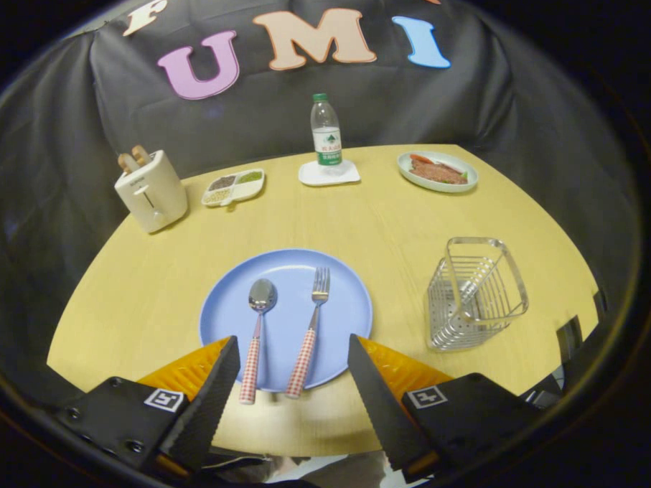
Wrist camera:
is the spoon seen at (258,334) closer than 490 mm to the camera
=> yes
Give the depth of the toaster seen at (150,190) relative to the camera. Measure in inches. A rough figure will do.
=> 15
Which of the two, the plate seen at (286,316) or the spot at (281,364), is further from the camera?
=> plate seen at (286,316)
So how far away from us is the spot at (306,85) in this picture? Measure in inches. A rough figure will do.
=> 22
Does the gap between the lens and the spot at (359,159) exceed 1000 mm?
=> no
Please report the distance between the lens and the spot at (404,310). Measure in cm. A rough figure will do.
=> 26
